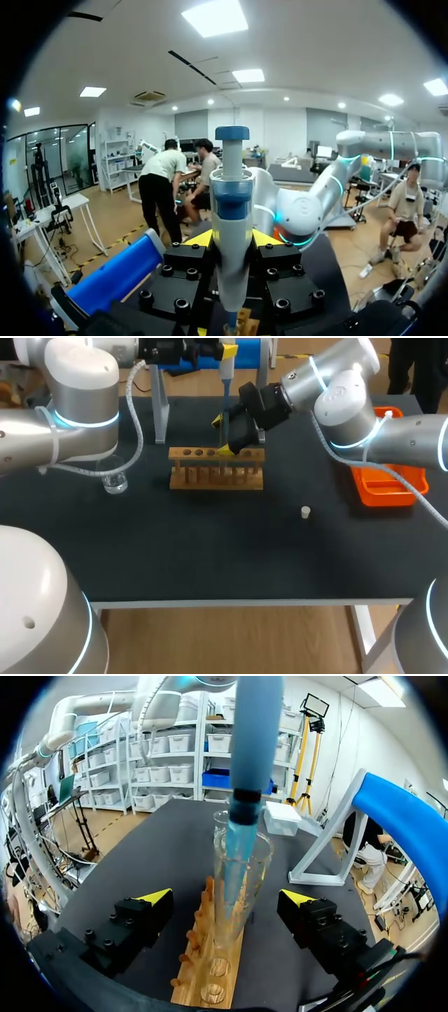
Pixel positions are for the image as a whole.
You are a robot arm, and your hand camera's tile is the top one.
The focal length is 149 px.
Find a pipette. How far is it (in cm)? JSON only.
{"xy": [232, 231], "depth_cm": 10.2}
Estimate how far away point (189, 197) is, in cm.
175.9
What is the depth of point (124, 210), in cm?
235.3
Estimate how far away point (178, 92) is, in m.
3.45
